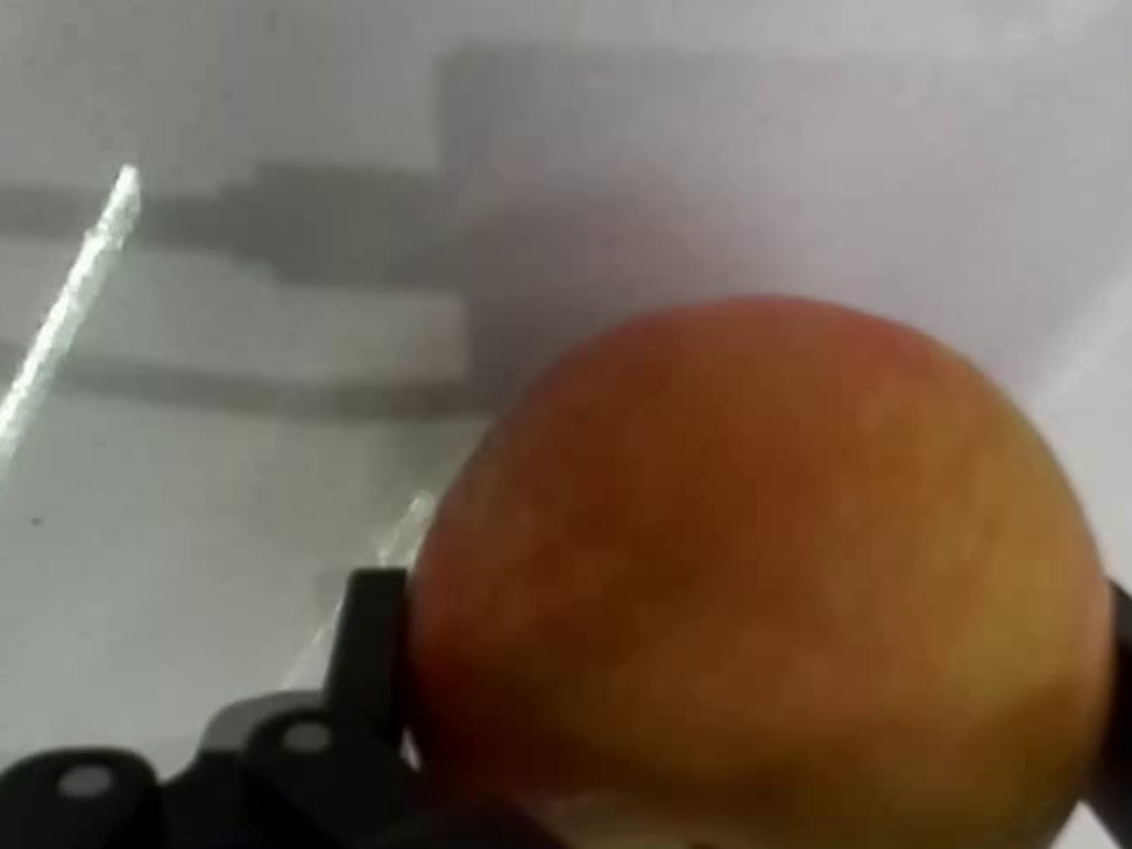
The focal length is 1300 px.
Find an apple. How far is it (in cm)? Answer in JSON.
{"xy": [761, 588], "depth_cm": 11.7}
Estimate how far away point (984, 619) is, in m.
0.119
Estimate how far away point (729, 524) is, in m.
0.119
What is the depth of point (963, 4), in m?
0.159
